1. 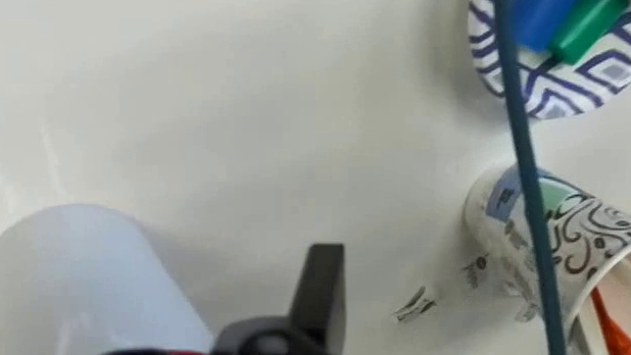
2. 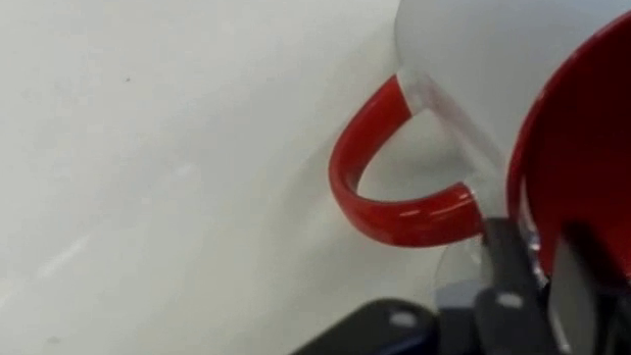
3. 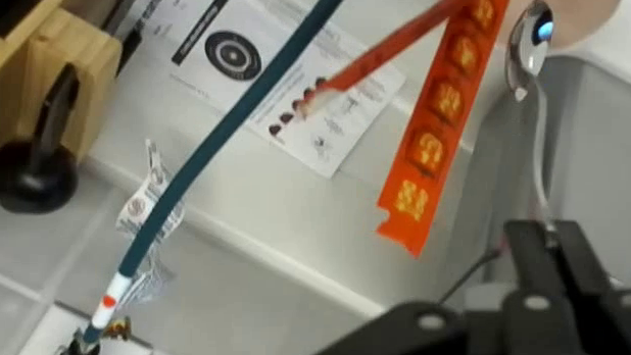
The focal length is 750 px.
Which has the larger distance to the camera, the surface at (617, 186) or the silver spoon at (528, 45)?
surface at (617, 186)
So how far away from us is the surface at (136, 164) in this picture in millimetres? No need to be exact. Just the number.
562
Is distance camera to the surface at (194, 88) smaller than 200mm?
nope
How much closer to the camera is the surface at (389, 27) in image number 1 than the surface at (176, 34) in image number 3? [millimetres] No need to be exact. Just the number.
199
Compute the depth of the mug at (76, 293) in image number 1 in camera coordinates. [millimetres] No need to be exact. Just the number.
288
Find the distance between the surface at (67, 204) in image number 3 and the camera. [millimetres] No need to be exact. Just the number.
531
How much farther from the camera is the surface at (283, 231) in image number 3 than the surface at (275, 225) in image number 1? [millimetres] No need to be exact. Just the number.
185
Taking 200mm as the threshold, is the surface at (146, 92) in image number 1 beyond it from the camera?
yep
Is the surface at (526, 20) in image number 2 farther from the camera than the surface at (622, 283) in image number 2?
yep
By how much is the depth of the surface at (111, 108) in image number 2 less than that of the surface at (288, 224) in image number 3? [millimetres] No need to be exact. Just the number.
320
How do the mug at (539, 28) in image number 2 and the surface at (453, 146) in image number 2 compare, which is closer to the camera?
mug at (539, 28) in image number 2
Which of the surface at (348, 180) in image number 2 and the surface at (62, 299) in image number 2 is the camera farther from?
surface at (62, 299) in image number 2
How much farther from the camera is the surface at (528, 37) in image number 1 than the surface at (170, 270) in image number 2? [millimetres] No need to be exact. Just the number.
75
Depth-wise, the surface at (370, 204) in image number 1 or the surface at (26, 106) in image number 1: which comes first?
surface at (26, 106) in image number 1
